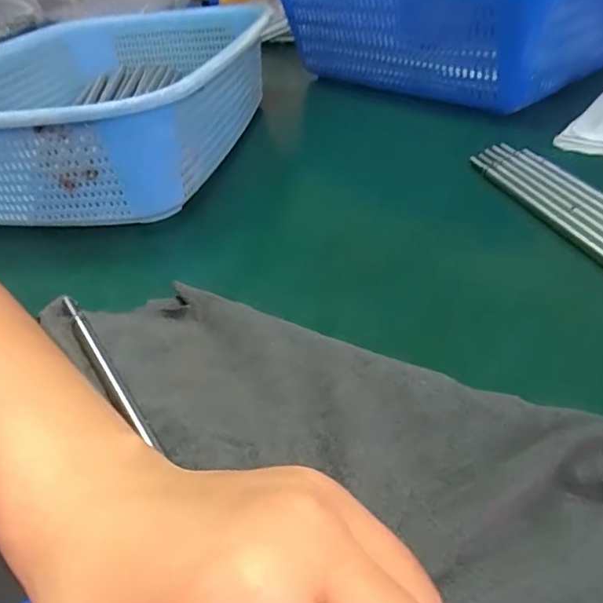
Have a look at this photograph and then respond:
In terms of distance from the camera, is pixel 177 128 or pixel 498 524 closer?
pixel 498 524

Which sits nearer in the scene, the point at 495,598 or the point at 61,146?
the point at 495,598

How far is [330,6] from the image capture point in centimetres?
51.9

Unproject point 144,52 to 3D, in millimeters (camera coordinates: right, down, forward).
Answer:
(-164, -259, 569)

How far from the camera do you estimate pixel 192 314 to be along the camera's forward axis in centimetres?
27.8

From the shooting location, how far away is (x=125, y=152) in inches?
13.25

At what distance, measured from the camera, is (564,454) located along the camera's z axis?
0.591 ft

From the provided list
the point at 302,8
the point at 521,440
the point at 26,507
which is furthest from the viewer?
the point at 302,8

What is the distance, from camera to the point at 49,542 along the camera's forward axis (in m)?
0.144

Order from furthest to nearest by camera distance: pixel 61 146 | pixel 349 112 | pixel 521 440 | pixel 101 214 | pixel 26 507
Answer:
pixel 349 112 → pixel 101 214 → pixel 61 146 → pixel 521 440 → pixel 26 507

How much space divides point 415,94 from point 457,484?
44.5 centimetres

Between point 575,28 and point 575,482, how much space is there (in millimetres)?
411

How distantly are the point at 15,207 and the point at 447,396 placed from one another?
317 mm

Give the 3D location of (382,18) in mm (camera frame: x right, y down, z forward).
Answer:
(74, -256, 489)

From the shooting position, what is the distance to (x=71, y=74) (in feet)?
1.793

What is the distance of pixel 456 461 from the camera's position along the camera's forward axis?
19.1 centimetres

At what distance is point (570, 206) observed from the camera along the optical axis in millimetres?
323

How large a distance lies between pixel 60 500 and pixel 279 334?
0.124 metres

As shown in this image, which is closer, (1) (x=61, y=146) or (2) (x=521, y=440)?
(2) (x=521, y=440)

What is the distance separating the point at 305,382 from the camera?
0.232 metres

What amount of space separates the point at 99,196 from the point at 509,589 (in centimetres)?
32.0

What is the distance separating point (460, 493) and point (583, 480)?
0.041m

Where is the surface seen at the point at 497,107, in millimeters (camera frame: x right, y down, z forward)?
(176, -174, 481)
